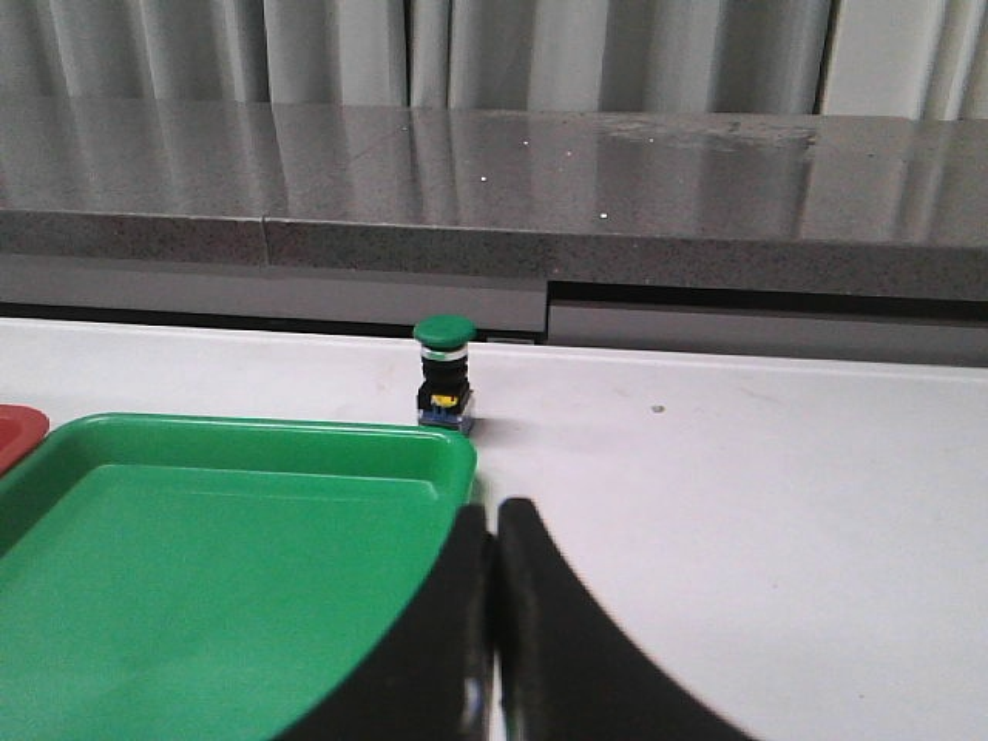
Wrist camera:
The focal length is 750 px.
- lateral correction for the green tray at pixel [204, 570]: 14.3 centimeters left
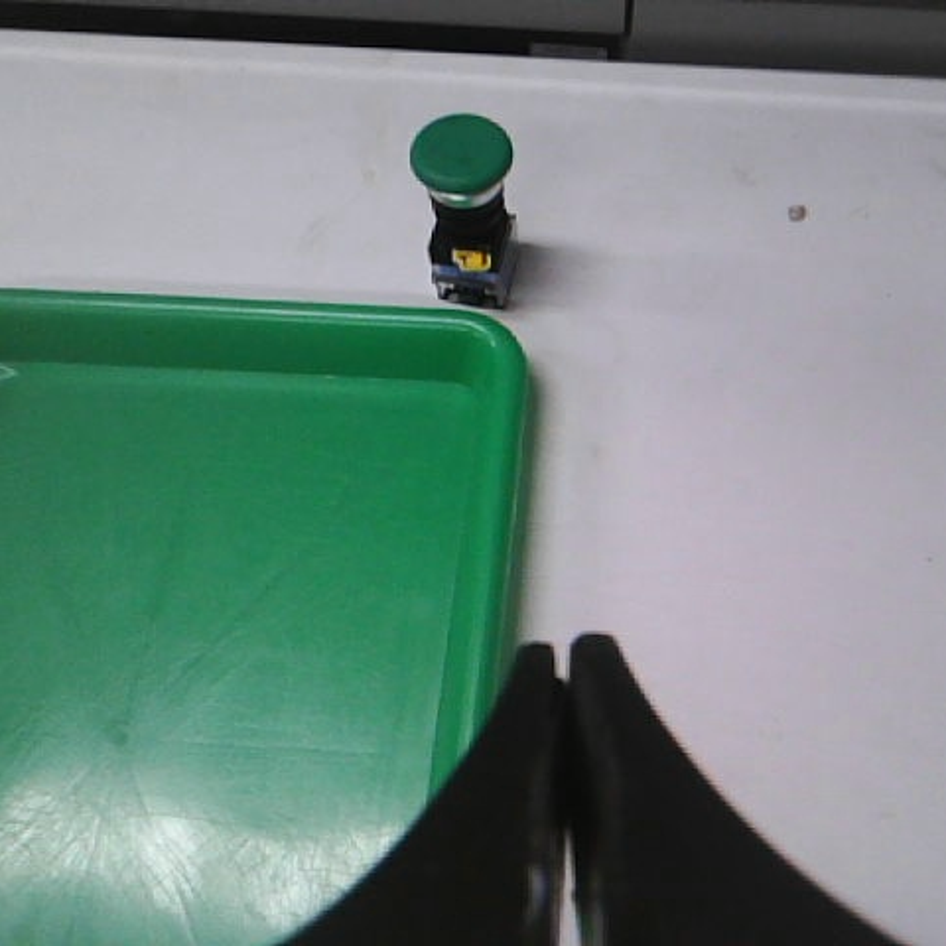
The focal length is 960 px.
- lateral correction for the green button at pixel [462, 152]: 3.7 centimeters left
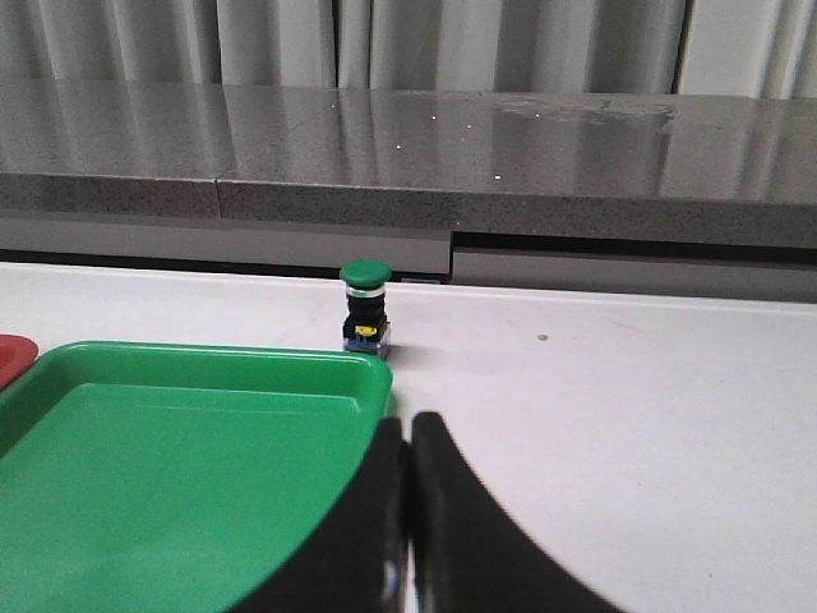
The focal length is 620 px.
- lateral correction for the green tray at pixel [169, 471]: 14.3 centimeters left
